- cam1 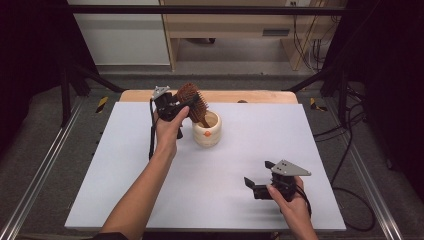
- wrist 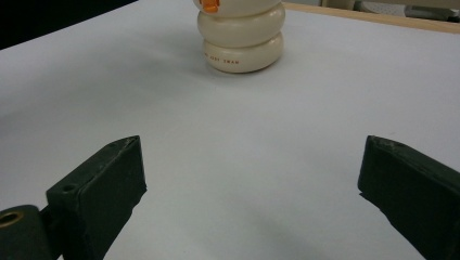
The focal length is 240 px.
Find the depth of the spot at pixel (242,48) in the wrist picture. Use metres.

0.263

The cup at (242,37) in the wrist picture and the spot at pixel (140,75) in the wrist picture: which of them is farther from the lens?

spot at pixel (140,75) in the wrist picture

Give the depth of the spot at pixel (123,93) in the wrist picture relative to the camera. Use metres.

0.281

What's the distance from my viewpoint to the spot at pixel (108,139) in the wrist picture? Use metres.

0.226

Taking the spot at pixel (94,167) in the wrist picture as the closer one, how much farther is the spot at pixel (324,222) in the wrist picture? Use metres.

0.084

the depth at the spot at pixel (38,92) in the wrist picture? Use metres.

0.303

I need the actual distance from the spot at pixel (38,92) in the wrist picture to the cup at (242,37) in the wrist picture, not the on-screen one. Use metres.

0.271

